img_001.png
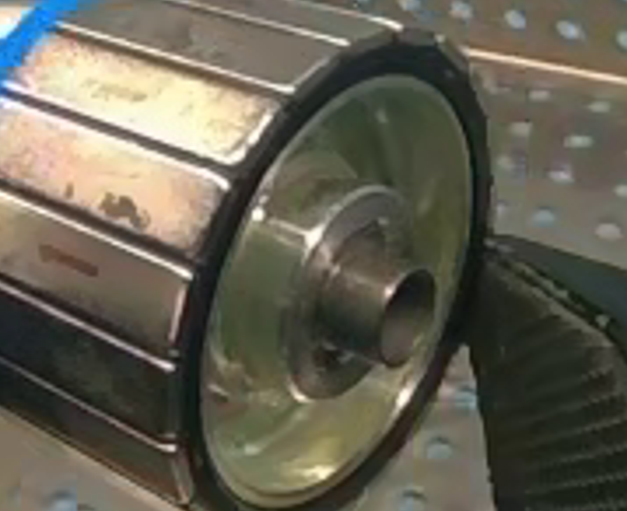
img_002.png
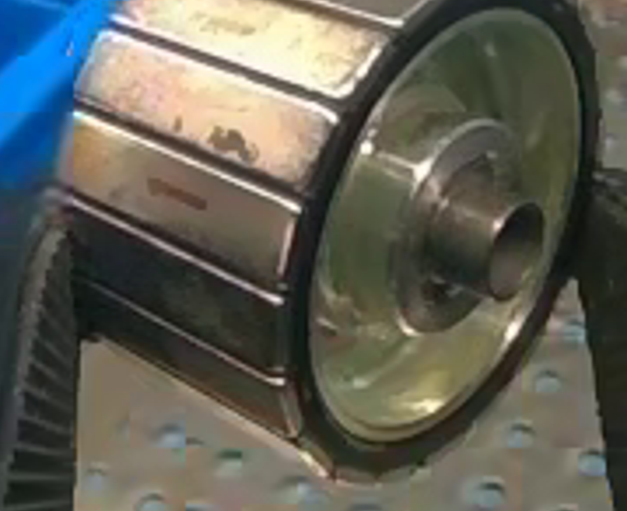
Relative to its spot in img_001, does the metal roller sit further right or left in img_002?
right
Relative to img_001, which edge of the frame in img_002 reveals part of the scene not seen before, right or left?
left
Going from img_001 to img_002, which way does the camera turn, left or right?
left
